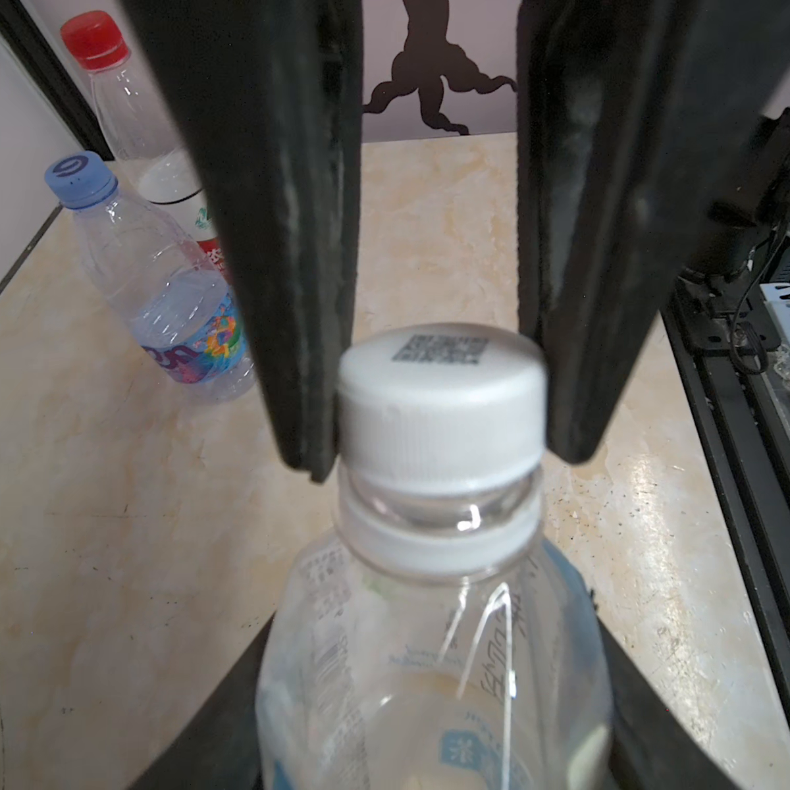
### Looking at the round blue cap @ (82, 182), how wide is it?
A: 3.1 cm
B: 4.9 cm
A

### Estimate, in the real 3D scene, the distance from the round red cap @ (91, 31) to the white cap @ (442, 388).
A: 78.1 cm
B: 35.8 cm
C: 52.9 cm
B

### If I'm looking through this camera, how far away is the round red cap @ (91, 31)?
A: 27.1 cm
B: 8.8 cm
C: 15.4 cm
A

